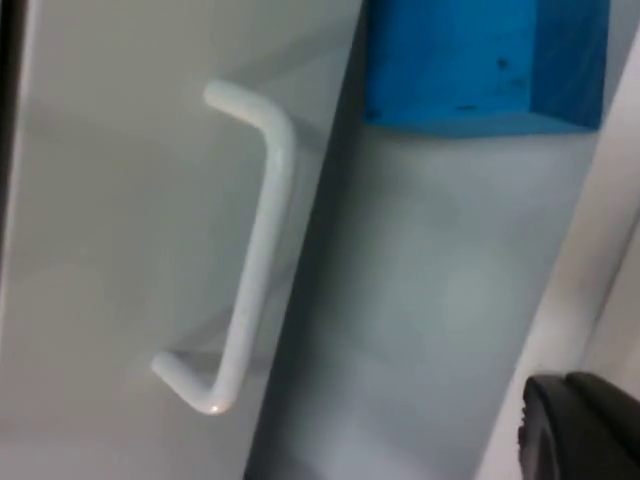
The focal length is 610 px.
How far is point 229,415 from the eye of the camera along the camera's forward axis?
0.177 m

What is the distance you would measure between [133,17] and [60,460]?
0.330ft

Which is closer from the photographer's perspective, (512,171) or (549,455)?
(549,455)

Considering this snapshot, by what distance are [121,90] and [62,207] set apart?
26 mm

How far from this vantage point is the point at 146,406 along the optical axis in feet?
0.513

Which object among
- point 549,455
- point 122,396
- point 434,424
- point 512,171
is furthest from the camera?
point 434,424

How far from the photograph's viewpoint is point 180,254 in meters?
0.146

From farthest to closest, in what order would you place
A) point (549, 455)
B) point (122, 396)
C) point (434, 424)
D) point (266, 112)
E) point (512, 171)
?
point (434, 424) > point (512, 171) > point (122, 396) > point (266, 112) > point (549, 455)

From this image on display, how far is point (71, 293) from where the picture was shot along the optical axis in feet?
0.431

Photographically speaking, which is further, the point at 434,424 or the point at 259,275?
the point at 434,424

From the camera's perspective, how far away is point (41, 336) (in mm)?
131

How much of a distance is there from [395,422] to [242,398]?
0.299ft

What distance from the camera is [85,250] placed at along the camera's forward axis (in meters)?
0.130

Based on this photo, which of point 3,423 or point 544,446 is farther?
point 3,423

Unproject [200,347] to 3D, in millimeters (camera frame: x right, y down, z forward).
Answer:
(-32, 25, 160)

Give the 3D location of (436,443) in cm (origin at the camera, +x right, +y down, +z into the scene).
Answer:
(4.4, 7.6, 24.2)

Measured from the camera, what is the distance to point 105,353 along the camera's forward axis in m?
0.143

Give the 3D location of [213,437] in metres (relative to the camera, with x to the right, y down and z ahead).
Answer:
(-0.032, 0.054, 0.177)

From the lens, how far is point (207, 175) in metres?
0.143

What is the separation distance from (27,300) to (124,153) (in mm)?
36

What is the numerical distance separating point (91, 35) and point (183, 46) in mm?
19

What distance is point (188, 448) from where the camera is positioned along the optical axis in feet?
0.564
